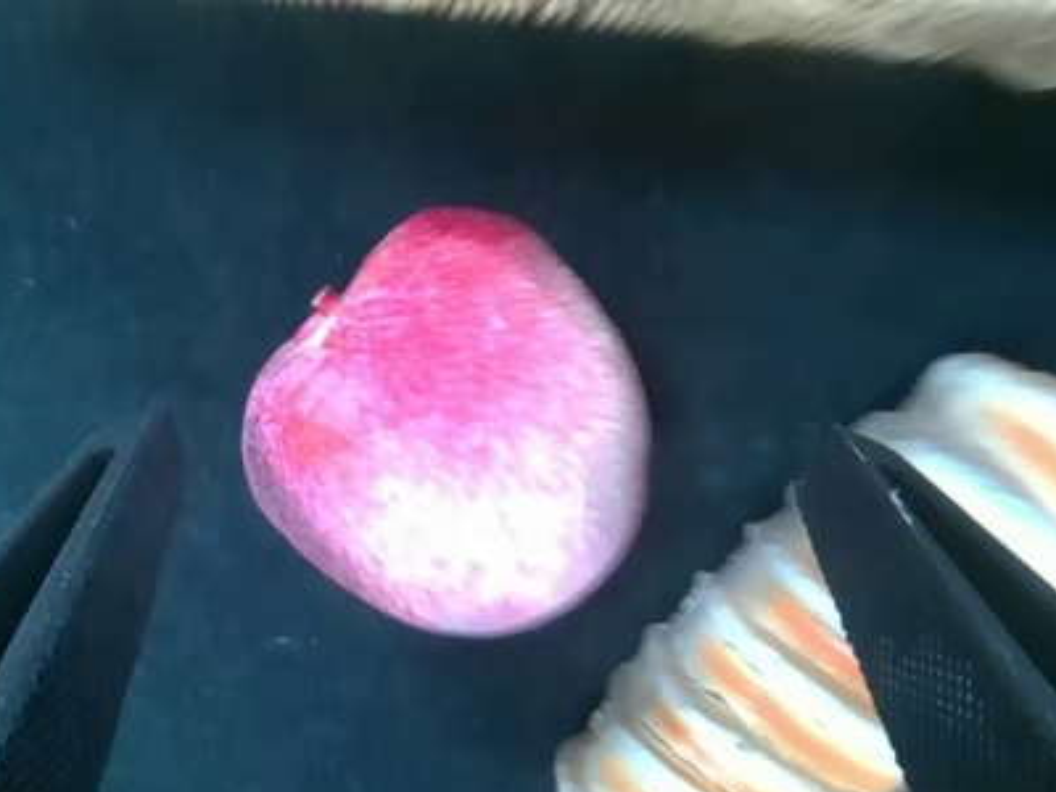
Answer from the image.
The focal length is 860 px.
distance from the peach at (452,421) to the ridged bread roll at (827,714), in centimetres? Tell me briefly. Roughly 9.7 centimetres.
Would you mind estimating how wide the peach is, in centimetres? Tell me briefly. The peach: about 6.5 centimetres.
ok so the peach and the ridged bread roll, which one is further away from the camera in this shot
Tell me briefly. The ridged bread roll, I'd say.
